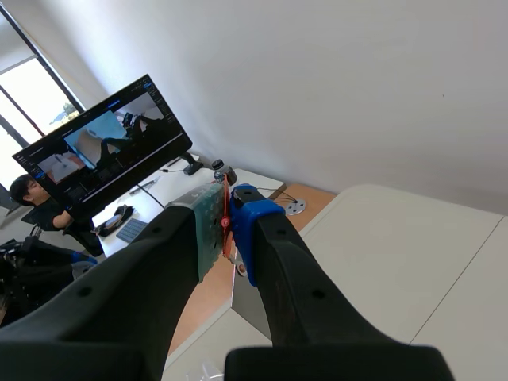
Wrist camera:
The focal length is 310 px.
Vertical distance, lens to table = 16 inches
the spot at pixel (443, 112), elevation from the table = 3 inches
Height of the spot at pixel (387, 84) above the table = 5 inches
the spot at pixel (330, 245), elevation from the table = 0 inches
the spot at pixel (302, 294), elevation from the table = 14 inches
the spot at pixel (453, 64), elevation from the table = 6 inches
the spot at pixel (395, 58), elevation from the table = 7 inches
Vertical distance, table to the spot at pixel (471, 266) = 0 inches
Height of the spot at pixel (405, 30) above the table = 9 inches
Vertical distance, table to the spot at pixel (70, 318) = 14 inches
